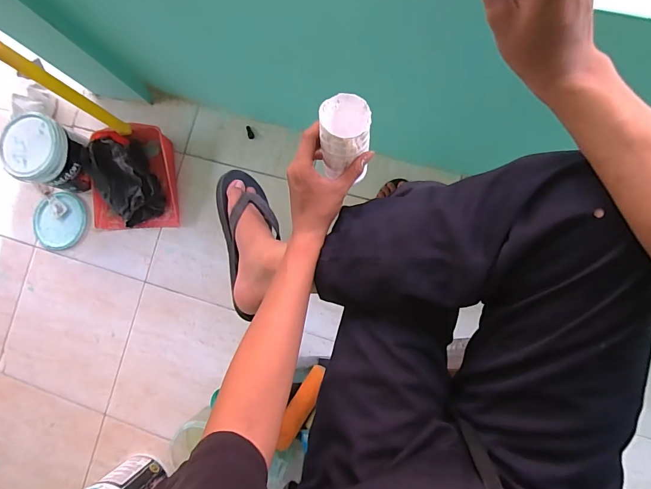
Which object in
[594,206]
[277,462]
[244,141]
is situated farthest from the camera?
[244,141]

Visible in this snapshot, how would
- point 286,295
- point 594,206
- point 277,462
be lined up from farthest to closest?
point 277,462
point 286,295
point 594,206

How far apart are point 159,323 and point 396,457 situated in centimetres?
88.4

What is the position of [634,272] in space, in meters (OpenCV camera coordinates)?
(0.246, 0.022, 0.301)

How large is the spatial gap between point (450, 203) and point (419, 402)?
0.234 m

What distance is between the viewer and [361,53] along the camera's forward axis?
3.142 ft

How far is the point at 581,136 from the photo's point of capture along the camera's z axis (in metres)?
0.295

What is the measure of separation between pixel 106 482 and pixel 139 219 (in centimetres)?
67.3

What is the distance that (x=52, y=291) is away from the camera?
1127 mm

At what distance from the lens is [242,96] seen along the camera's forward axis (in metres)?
1.076

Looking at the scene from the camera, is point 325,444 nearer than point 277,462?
Yes

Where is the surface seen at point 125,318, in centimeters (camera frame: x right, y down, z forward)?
(-58.4, 21.7, 107.1)

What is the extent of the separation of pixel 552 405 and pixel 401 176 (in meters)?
0.746

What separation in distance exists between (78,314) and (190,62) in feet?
2.626

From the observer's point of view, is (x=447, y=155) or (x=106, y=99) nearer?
(x=447, y=155)

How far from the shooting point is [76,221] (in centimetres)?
112.5

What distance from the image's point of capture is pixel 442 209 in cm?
38.0

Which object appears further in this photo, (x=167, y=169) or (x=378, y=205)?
(x=167, y=169)

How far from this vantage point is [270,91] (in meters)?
1.066

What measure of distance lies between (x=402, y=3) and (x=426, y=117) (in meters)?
0.275

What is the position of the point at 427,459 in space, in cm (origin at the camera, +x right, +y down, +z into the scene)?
(10.6, 22.6, 39.1)

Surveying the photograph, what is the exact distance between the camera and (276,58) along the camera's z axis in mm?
1004

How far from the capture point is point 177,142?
114.2 cm
